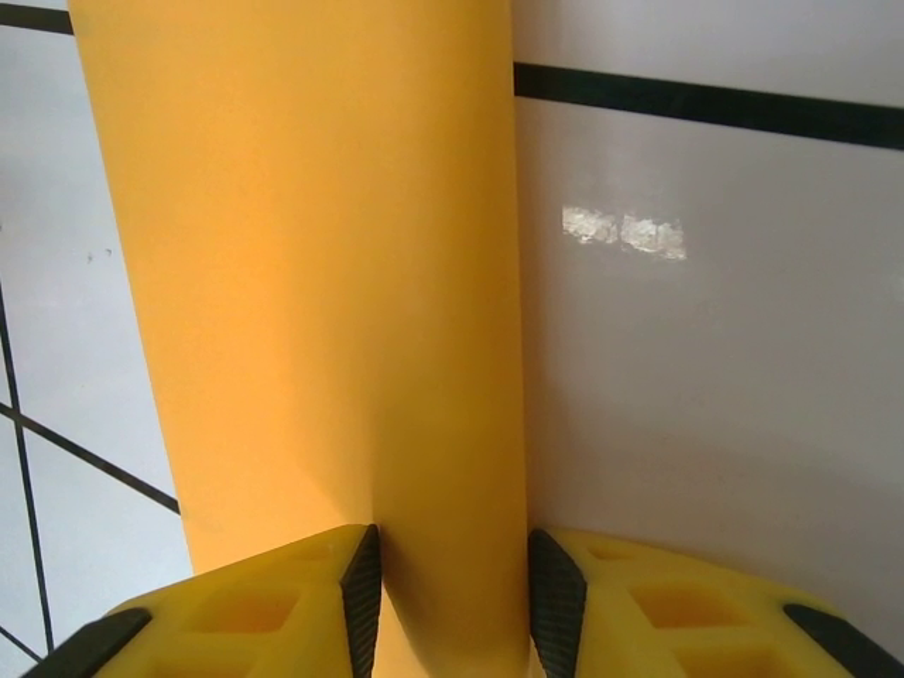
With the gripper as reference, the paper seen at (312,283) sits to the left.
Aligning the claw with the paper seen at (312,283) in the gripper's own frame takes 2.3 cm left and 4.2 cm up.
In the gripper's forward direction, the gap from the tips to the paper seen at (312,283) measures 1.3 cm.
